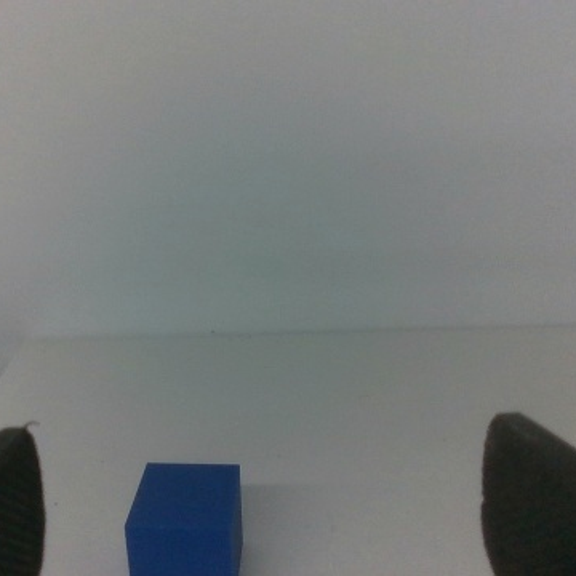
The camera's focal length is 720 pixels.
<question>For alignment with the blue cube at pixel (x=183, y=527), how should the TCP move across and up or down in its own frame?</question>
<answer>The offset is 29 mm to the left and 148 mm down.</answer>
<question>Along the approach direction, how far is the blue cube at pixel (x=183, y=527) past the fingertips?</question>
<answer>Roughly 169 mm.</answer>
